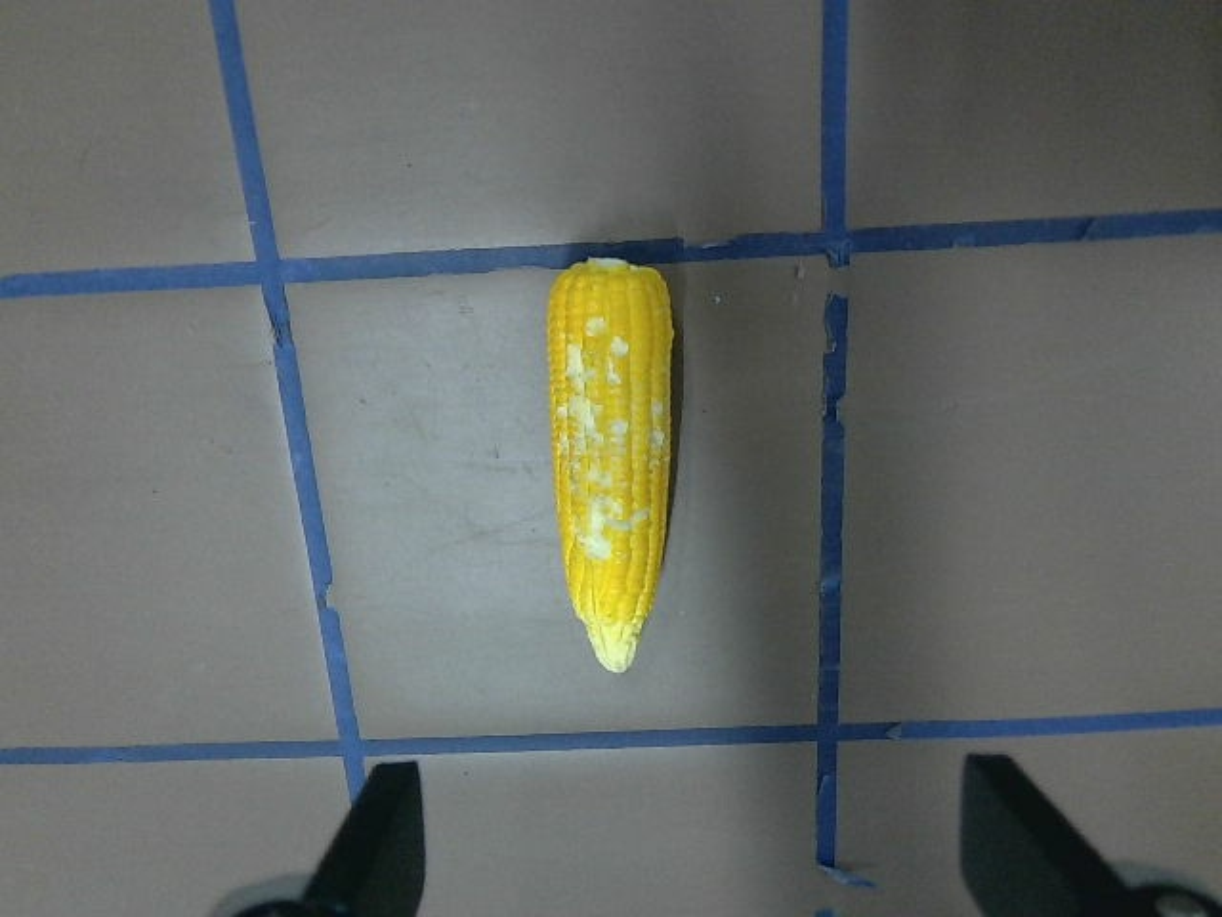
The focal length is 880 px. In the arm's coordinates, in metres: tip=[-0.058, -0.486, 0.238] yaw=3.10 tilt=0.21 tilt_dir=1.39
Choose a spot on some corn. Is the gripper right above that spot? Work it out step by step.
Corn: pixel (611, 480)
Spot straight below the gripper: (661, 446)
Gap right in the picture ≈ -0.021 m
Gap up in the picture ≈ -0.012 m
Picture right, in the arm's axes = (cos(yaw), sin(yaw)) = (cos(3.10), sin(3.10)) = (-0.999, 0.042)
Picture up, in the arm's axes = (-sin(yaw), cos(yaw)) = (-0.042, -0.999)
Move = gap right × picture right + gap up × picture up = -0.021 × (-0.999, 0.042) + (-0.012) × (-0.042, -0.999) = (0.021, 0.011) m
New position = tip + move = (-0.058, -0.486) + (0.021, 0.011) = (-0.037, -0.475) m
Length of the move = √(0.021² + 0.011²) = 0.024 m
Lined up (within 0.02 m)? 0.024 ≥ 0.02, so no
